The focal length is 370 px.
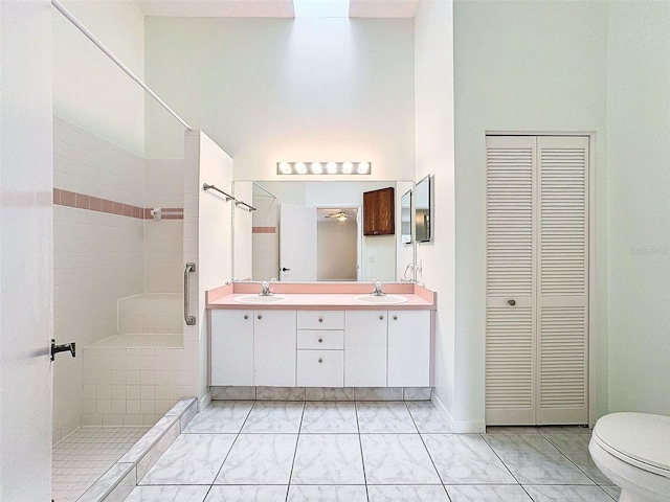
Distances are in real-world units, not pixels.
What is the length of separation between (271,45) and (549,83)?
230 centimetres

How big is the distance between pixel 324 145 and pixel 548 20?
6.07ft

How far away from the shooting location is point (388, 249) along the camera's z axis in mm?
3279

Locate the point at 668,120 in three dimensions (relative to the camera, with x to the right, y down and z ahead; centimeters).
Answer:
(170, -67, 187)

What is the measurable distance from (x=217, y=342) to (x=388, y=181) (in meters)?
1.98

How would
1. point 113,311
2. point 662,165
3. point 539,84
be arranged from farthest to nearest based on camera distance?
point 113,311 → point 539,84 → point 662,165

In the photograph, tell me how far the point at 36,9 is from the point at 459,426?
275 centimetres

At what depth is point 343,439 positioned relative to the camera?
2244mm

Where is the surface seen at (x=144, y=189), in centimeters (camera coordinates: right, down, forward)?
(-170, -55, 329)

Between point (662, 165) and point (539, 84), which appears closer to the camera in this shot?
point (662, 165)

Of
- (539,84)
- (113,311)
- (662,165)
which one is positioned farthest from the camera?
(113,311)

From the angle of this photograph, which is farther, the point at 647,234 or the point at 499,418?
the point at 499,418

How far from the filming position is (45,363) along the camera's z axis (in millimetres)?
1097

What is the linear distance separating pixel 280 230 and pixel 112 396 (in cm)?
174

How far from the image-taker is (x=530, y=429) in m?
2.36

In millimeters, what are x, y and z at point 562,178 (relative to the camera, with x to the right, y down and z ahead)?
(1464, -468, 2359)

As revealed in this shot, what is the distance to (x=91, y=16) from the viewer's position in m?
2.60

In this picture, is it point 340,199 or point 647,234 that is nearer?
point 647,234

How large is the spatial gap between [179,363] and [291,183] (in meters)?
1.74

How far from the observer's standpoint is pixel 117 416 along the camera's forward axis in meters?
2.46

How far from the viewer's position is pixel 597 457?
148 centimetres

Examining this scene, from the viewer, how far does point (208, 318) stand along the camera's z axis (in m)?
2.74

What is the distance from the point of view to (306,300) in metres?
2.92
